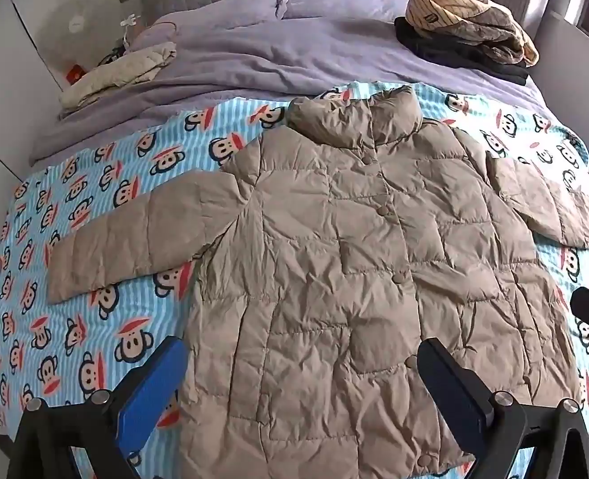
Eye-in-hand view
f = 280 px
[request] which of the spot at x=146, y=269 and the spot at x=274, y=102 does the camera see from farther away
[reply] The spot at x=274, y=102.
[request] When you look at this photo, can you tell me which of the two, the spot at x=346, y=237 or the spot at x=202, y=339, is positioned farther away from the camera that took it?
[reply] The spot at x=346, y=237.
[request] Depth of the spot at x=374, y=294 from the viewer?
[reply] 12.2 inches.
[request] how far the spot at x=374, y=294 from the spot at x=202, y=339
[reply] 8.4 inches.
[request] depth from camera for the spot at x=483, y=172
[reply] 15.0 inches.
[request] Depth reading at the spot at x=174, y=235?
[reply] 15.3 inches.
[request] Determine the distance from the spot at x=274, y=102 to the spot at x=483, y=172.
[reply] 17.3 inches.
